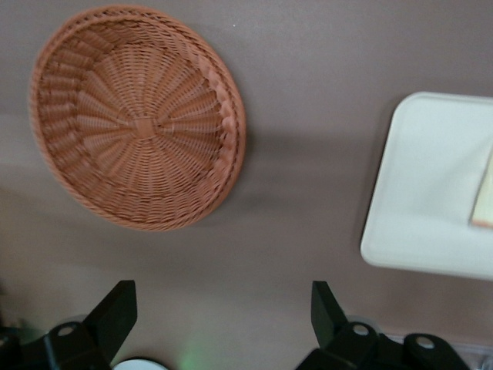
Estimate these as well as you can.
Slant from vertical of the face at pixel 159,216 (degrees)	45
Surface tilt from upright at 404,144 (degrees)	90
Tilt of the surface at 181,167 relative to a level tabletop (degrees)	5
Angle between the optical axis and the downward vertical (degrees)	20
